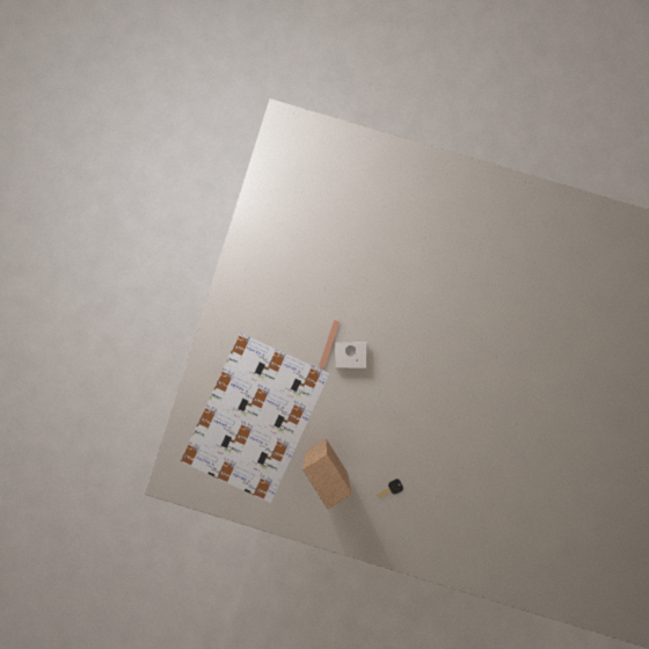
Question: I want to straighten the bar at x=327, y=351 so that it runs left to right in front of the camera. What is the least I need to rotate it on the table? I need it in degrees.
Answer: 72°

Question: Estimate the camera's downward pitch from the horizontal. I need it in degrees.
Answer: 87°

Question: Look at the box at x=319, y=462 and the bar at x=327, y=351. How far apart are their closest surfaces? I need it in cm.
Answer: 14.9cm

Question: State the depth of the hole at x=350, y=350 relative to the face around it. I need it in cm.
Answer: 1.1cm

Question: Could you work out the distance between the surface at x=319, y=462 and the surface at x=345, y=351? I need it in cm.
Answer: 24.4cm

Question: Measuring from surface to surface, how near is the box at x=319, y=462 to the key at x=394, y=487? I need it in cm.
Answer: 7.6cm

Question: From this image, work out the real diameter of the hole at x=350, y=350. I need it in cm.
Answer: 2.3cm

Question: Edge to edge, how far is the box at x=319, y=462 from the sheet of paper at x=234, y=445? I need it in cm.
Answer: 2.2cm

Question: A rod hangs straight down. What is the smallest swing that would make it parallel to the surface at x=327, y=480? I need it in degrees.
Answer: 90°

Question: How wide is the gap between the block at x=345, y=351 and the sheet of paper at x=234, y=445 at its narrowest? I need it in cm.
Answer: 1.8cm

